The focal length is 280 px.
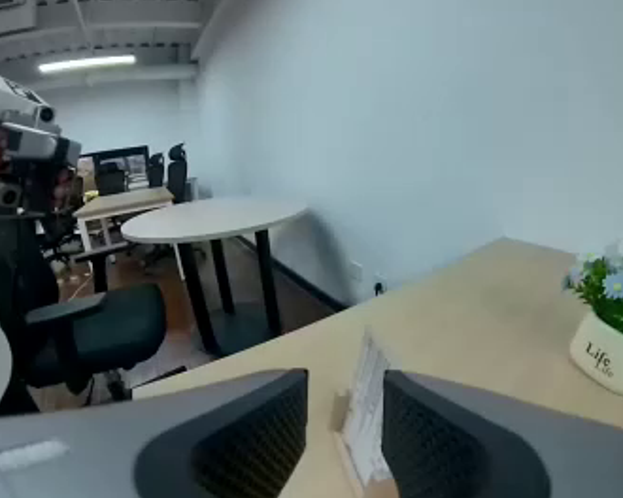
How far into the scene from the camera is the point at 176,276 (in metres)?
2.745

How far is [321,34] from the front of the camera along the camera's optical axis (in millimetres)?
1315

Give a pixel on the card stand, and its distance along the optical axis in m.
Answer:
[365,431], 0.222 m

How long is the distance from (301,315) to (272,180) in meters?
1.096

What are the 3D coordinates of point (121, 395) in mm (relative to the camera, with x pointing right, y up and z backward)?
(-778, -594, -1002)

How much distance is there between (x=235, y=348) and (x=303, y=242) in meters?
0.861

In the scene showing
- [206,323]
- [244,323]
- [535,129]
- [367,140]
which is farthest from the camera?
[244,323]

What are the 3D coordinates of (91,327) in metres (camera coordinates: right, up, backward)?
(-0.768, -0.276, -0.867)

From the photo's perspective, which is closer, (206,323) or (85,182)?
(206,323)

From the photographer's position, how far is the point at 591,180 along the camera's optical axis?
0.520 meters

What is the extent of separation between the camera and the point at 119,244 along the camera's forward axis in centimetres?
115.2

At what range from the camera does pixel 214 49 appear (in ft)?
9.875

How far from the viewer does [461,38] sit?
71.4 centimetres

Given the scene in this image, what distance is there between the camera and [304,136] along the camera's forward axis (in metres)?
1.706

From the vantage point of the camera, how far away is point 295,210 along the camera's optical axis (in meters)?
1.390

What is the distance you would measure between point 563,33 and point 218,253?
77.30 inches

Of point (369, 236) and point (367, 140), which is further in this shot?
point (369, 236)

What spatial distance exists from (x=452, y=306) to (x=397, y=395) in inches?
17.41
